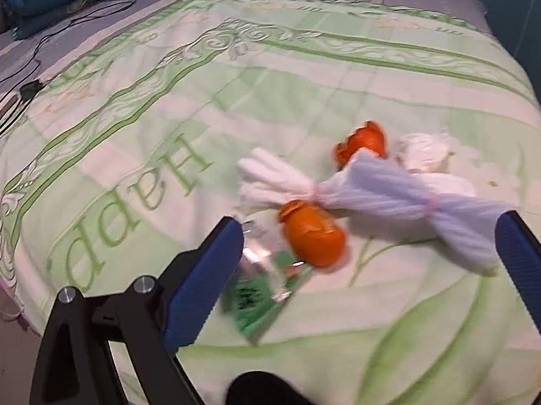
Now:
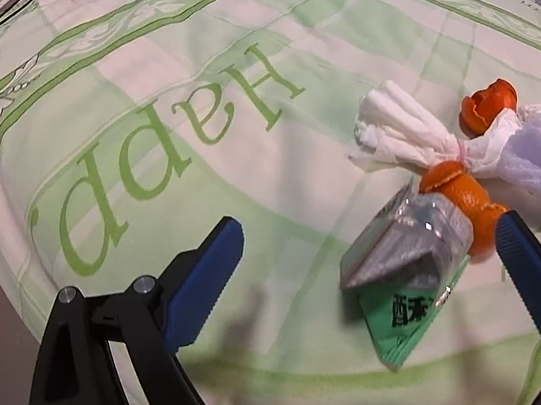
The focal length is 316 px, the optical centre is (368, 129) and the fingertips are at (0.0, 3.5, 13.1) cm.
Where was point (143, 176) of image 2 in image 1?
[112, 233]
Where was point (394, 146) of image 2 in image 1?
[258, 195]
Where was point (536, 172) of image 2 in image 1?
[367, 197]
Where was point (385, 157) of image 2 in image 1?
[255, 204]
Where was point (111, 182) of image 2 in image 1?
[94, 238]
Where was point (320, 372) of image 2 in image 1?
[206, 343]
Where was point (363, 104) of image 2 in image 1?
[237, 169]
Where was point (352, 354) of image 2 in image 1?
[226, 332]
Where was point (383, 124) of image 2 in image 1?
[254, 180]
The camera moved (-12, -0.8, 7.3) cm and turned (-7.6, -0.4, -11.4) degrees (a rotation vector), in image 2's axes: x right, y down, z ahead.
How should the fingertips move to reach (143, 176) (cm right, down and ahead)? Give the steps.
In image 1: (112, 233)
Lens distortion: too large to triangulate
Depth ≈ 15.1 cm
Right of the camera ≈ -13.3 cm
Down from the camera ≈ 2.8 cm
From the fingertips = (right, down, depth) − fingertips = (-13.3, 2.8, 15.1) − (0.0, 3.5, 13.1) = (-13.3, -0.7, 2.0) cm
Between the fingers? no
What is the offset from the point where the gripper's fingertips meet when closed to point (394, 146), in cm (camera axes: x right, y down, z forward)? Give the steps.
In image 1: (258, 195)
Lens distortion: small
Corrected for the turn = (258, 195) rotated by (7.6, 0.4, 11.4) degrees = (255, 130)
Disparity in x = 255 − 394 = -139 px
Pixels from centre = 255 − 368 = -113 px
Depth = (focal length × move right − pixels from centre × move ahead) ÷ disparity = (316 × (-12) − (-113) × 7.3) ÷ (-139) = (-3792 − (-824.9)) ÷ (-139) = -2967.1 ÷ (-139) = 21.3 cm
Right of the camera = (x − centre x) × depth ÷ focal length = (394 − 368) × 21.3 ÷ 316 = 1.8 cm
Down from the camera = (y − centre y) × depth ÷ focal length = (146 − 129) × 21.3 ÷ 316 = 1.1 cm
From the fingertips = (right, down, depth) − fingertips = (1.8, 1.1, 21.3) − (0.0, 3.5, 13.1) = (1.8, -2.4, 8.2) cm
Between the fingers? no
